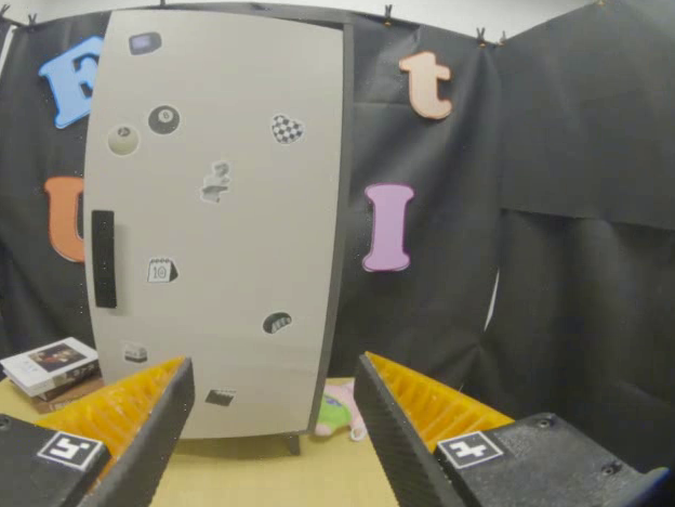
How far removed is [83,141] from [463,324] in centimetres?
154.5

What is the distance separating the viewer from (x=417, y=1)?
100.9 cm

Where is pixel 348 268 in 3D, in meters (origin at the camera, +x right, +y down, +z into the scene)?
(0.038, 0.053, 1.131)

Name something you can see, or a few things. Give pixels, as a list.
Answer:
- counter (256,503)
- cabinet (328,264)

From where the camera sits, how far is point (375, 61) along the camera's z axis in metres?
1.029

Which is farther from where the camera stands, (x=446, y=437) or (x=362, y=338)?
(x=362, y=338)

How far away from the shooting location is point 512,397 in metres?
1.137

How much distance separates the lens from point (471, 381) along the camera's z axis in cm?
134.9

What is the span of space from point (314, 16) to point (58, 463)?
2.071ft

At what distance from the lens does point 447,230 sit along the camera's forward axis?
1181mm

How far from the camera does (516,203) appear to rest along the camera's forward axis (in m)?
1.157

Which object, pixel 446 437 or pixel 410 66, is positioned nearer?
pixel 446 437

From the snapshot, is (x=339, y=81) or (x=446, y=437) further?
(x=339, y=81)

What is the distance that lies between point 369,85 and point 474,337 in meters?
1.115

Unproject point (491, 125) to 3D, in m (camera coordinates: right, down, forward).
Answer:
(0.599, -0.523, 1.155)

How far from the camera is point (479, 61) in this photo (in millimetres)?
1089

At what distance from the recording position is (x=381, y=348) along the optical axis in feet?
4.018

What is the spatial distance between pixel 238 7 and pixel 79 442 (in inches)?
51.87
